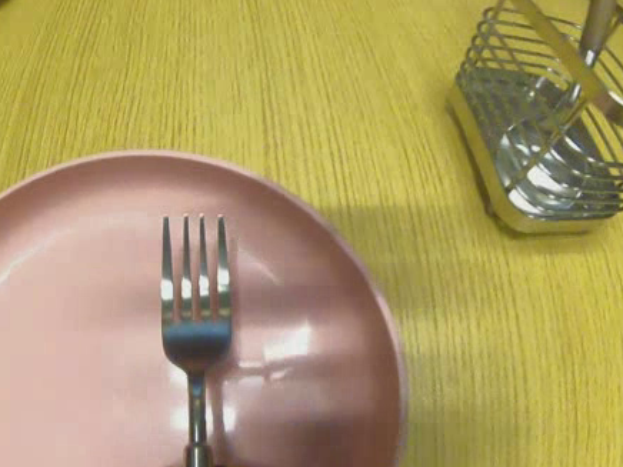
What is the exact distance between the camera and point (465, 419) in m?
0.168

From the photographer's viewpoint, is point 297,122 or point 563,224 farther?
point 297,122

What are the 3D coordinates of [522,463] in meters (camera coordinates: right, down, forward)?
(0.096, 0.103, 0.161)

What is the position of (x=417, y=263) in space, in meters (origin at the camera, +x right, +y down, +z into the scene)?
(0.046, 0.013, 0.196)

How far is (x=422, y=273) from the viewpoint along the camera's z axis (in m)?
0.194

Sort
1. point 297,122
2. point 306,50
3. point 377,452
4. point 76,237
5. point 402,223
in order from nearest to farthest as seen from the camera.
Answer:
point 377,452, point 76,237, point 402,223, point 297,122, point 306,50

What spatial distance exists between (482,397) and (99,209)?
0.181 metres

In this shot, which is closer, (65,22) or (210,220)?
(210,220)

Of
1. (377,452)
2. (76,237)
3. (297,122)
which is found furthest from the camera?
(297,122)

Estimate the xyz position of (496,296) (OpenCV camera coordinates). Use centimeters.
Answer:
(8.2, 2.8, 19.3)

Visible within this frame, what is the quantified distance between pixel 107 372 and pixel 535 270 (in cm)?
19.0

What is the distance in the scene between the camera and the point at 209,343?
0.494 feet

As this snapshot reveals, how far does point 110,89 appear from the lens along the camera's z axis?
233 mm

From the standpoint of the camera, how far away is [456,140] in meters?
0.231

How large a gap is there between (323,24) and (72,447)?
0.961 ft

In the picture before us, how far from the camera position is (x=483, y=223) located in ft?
0.685

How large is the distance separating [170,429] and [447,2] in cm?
35.6

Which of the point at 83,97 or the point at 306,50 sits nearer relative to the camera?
the point at 83,97

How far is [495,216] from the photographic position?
0.692ft

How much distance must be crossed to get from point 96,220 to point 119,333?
55 millimetres

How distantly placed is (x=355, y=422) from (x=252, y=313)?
0.059m

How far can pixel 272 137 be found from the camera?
0.221 meters

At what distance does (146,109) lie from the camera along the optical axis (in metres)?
0.226
